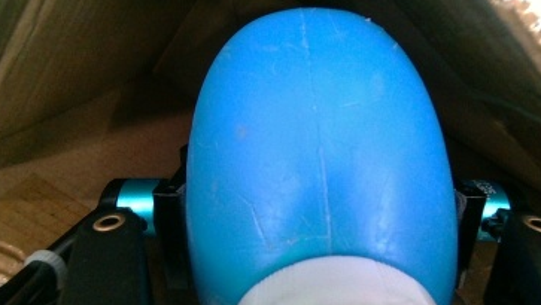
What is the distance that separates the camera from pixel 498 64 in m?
0.06

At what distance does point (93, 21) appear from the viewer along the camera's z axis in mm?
89

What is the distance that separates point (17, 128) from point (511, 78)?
4.60 inches

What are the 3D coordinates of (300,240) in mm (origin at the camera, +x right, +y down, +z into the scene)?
(6, 17, 63)

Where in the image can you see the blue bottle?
(318, 161)

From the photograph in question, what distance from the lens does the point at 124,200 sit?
0.08m

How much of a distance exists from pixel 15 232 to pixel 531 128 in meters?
0.12

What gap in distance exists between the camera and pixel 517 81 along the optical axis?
6.1 centimetres

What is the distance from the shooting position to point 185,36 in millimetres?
203

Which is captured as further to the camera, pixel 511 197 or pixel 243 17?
pixel 243 17

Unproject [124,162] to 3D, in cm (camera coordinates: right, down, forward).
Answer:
(-5.1, 0.4, 11.4)

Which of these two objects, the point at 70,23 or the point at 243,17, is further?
the point at 243,17

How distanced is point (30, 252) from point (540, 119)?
10.5 cm

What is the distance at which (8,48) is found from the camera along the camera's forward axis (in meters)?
0.06

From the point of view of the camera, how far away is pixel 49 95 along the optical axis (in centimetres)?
9.2

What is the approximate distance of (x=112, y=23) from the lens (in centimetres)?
10.1

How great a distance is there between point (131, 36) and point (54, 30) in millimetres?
59
